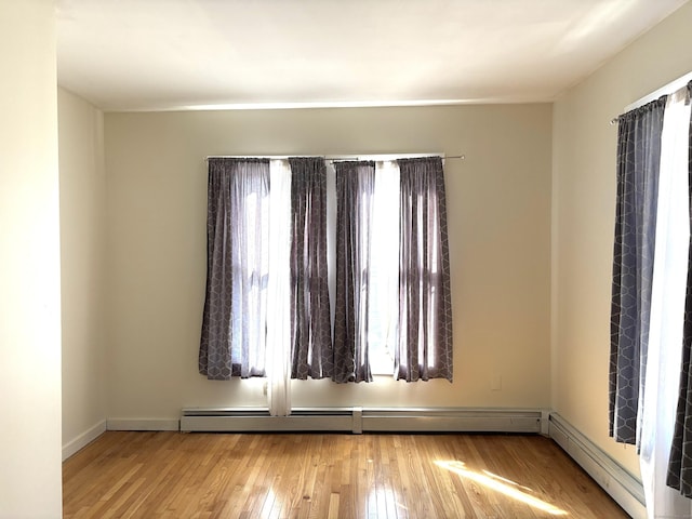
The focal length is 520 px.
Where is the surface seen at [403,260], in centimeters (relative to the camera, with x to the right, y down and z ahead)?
(46, 0, 416)

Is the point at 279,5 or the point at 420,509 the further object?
the point at 420,509

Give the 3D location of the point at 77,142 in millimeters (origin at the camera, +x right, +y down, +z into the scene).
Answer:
(-2049, -895, 4004)

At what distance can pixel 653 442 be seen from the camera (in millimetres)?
2537

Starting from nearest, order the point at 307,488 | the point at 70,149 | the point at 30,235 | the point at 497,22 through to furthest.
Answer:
the point at 30,235 → the point at 497,22 → the point at 307,488 → the point at 70,149

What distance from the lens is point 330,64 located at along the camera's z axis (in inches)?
130

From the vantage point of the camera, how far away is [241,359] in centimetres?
423

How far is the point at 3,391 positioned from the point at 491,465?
2966mm

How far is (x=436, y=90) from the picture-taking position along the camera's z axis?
3881 mm

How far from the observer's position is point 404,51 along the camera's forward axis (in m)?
3.07

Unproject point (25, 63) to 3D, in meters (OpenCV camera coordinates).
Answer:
(-1.33, -0.82, 2.19)

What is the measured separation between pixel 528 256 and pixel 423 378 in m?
1.30

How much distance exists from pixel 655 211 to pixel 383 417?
2.56 metres

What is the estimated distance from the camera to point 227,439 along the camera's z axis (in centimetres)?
416

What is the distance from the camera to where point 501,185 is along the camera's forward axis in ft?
14.0

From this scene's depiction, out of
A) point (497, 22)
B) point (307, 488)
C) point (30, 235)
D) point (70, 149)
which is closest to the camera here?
point (30, 235)

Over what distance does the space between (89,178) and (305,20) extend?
244 cm

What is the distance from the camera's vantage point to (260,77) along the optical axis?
3.54 meters

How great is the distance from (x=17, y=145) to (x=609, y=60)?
3.27 meters

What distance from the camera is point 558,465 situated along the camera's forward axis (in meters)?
3.62

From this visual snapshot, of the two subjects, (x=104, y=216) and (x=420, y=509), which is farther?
(x=104, y=216)

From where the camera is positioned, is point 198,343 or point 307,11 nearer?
point 307,11

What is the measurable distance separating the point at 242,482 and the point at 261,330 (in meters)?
1.21
